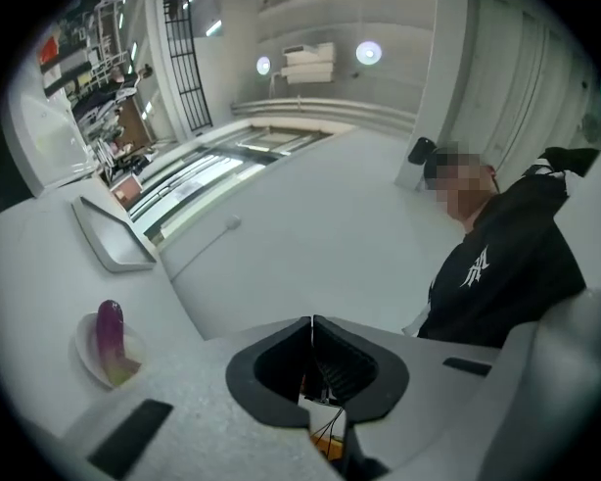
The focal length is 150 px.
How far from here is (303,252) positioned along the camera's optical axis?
80.3cm

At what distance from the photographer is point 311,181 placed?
1249 millimetres

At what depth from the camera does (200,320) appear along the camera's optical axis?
0.572m

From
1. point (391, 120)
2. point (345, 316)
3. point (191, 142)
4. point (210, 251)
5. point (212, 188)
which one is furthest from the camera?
point (191, 142)

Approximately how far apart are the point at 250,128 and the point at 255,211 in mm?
4842

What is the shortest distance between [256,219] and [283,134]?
159.77 inches

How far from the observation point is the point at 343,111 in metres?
2.802

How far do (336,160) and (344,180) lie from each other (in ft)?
1.541

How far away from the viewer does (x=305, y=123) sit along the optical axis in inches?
130.57

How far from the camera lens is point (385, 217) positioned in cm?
95.1

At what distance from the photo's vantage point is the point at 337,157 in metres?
1.588

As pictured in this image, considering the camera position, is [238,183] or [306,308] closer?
[306,308]

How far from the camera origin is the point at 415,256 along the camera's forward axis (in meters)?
0.749

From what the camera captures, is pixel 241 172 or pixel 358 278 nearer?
pixel 358 278

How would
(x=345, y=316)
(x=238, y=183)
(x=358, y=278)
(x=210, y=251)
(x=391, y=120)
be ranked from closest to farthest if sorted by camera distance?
(x=345, y=316) < (x=358, y=278) < (x=210, y=251) < (x=238, y=183) < (x=391, y=120)

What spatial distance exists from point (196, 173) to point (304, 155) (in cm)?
195.2

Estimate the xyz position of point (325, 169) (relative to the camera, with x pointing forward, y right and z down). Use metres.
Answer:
(1.387, 0.247, -0.708)

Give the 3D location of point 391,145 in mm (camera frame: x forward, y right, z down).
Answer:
(2028, 1536, -1634)

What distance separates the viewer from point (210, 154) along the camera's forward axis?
2.691 meters

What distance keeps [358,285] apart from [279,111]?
16.640 ft

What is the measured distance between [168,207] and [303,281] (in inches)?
82.33

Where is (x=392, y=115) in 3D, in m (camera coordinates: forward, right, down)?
(2.292, 1.950, -2.718)

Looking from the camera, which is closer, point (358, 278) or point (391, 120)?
point (358, 278)
